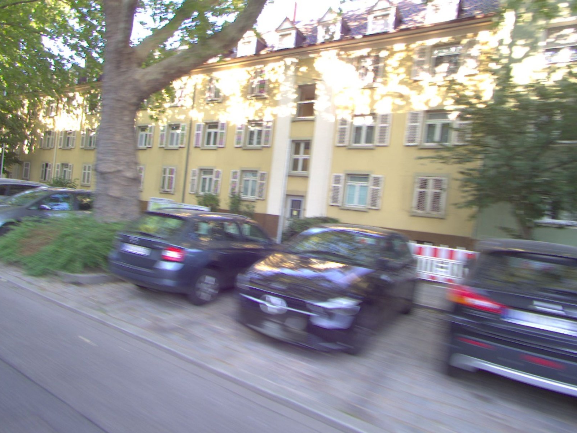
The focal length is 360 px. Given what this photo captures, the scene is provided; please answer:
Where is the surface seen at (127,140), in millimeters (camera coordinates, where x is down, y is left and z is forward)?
(-1762, 3904, 8647)

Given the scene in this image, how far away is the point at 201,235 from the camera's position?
5.84m

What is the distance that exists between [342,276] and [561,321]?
2.20 meters

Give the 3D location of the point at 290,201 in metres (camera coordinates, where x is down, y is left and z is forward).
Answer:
(-0.79, -0.10, 19.66)

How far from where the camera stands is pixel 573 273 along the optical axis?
3.68m

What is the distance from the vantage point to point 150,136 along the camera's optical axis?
25.8m

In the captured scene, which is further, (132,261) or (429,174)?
(429,174)

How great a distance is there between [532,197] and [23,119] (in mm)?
43283

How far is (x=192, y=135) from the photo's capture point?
23705 mm

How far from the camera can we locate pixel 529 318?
10.6 feet

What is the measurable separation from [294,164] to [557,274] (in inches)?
686

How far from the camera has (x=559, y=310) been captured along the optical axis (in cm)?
316

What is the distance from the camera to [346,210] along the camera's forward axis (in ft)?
58.3

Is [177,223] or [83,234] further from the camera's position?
[83,234]

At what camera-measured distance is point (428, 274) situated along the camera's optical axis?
12030 mm

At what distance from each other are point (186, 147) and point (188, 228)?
1966cm

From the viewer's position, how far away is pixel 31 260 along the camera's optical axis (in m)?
6.65

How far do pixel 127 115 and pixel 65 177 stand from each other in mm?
28227

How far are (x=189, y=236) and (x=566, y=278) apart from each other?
4.89 m

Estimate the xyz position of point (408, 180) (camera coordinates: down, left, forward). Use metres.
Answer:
(-1.58, -5.52, 16.41)

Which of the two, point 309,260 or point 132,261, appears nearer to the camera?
point 309,260

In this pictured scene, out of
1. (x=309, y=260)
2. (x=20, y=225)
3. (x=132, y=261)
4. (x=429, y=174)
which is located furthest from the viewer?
(x=429, y=174)

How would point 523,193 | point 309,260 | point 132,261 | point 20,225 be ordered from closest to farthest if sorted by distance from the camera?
point 309,260, point 132,261, point 20,225, point 523,193
